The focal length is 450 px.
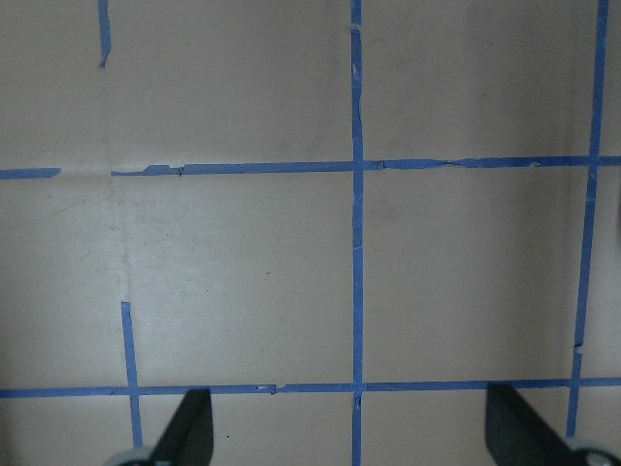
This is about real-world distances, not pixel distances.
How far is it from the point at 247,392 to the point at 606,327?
0.395m

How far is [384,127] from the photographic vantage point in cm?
44.6

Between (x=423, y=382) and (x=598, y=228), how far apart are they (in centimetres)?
24.3

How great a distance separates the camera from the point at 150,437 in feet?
1.644

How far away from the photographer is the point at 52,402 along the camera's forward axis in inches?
19.46

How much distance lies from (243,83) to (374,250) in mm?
213

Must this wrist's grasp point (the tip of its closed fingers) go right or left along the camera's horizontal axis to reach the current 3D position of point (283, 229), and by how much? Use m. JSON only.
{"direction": "left", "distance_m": 0.044}

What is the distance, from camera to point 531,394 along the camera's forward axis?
0.493 metres

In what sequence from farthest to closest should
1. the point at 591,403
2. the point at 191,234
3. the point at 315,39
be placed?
the point at 591,403, the point at 191,234, the point at 315,39

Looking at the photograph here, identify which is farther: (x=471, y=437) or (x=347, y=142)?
(x=471, y=437)

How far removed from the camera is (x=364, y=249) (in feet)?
1.530

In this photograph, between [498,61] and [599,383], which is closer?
[498,61]

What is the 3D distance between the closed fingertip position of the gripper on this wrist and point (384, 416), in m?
0.374

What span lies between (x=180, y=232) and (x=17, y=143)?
0.605 ft

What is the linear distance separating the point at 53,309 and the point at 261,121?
0.298m

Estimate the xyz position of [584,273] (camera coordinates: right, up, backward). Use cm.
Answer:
(28.2, -4.6, -47.0)

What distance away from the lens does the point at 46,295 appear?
0.474m

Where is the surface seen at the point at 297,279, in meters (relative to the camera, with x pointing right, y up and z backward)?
(-0.020, -0.052, -0.471)

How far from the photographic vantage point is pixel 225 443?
0.502m

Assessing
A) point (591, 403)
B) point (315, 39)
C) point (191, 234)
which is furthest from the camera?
point (591, 403)

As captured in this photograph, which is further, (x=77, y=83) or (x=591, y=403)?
(x=591, y=403)

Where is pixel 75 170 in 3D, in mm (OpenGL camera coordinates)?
(-244, 60, -453)

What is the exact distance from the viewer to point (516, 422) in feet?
0.402

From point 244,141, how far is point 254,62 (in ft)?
0.250

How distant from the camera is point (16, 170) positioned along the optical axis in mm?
453

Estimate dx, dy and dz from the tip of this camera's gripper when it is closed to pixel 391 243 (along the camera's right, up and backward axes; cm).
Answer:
(6.7, 4.6, -30.5)

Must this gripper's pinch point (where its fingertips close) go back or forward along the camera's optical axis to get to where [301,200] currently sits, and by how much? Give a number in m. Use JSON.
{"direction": "forward", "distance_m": 0.298}
